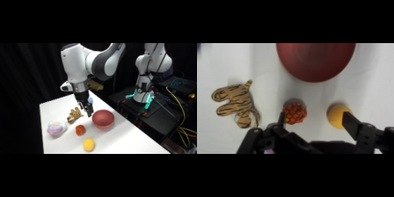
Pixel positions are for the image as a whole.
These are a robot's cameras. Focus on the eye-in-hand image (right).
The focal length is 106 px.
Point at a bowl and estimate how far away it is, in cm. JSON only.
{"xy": [316, 62], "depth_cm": 29.7}
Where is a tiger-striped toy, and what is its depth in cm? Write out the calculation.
Position in the image: (236, 104)
Endpoints: (231, 85), (240, 126)
Size in the image = √((240 - 231)² + (126 - 85)²) = 42 px
True size ≈ 11.3 cm
Depth = focal length × true size / size in the image = 106 × 11.3 / 42 = 28.5 cm
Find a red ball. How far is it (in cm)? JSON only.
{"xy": [294, 112], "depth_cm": 28.9}
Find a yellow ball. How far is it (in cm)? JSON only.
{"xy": [337, 115], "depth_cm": 29.1}
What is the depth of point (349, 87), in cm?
31.8
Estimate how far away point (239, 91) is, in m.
0.28
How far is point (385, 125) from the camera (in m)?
0.35
